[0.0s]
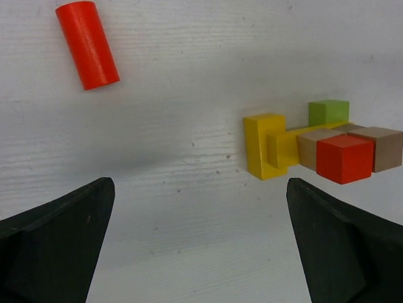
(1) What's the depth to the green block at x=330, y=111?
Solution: 9.5 in
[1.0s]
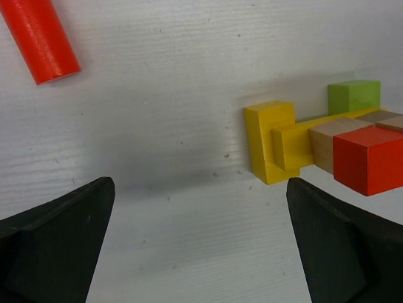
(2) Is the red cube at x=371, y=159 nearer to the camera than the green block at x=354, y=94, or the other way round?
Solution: the red cube
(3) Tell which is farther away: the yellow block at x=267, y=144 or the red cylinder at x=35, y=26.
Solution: the yellow block
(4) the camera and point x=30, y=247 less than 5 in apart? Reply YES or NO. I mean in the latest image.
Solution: YES
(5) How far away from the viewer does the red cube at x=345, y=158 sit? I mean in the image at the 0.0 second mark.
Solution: 7.1 in
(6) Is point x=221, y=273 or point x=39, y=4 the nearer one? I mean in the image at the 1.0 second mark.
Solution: point x=39, y=4
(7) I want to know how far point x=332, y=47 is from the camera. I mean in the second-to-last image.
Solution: 10.3 in
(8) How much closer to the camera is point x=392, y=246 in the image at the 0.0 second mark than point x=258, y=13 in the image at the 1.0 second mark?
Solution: 4.9 in
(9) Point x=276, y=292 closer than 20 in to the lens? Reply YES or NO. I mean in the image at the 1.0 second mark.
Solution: YES
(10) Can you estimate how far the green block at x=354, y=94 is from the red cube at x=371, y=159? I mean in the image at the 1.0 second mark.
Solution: 3.1 in
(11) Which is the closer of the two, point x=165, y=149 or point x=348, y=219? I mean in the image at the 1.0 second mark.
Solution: point x=348, y=219
